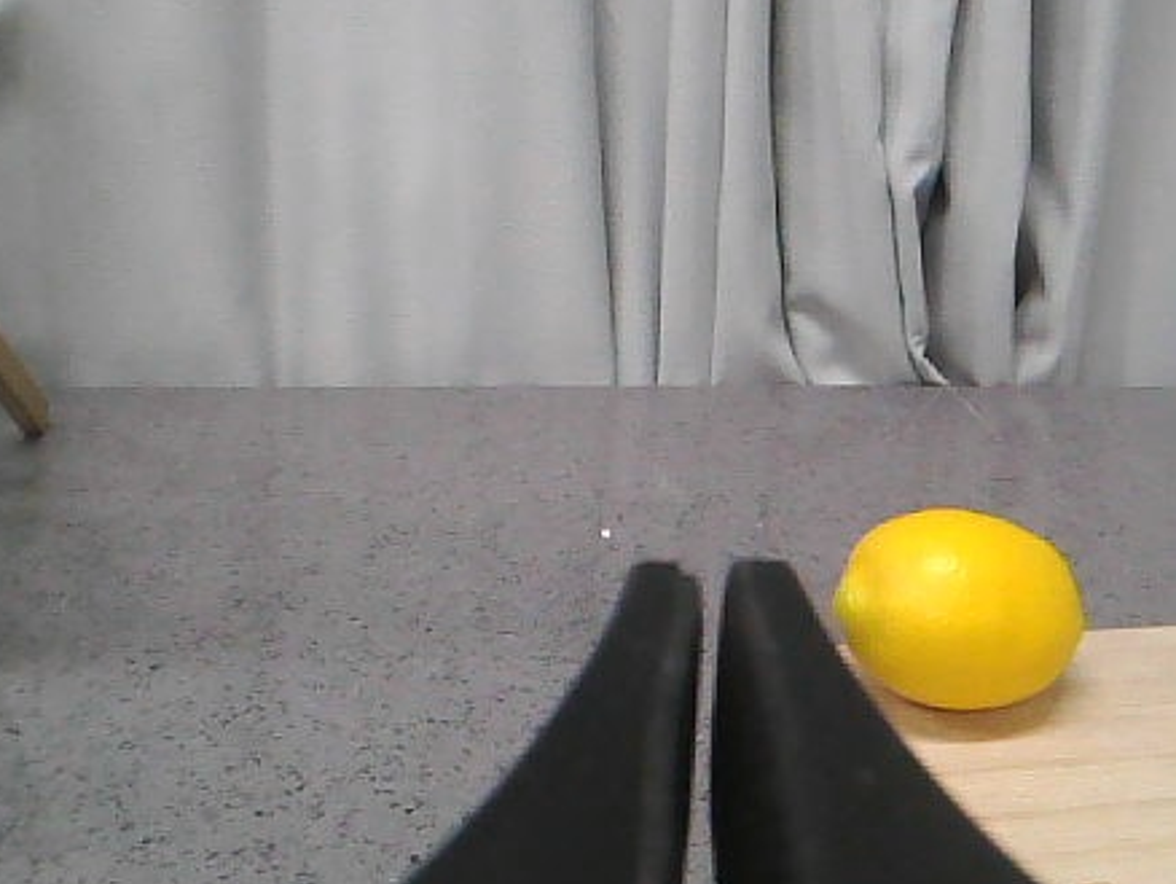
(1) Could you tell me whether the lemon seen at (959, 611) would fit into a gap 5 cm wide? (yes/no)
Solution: no
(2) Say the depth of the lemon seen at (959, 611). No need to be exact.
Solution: 41 cm
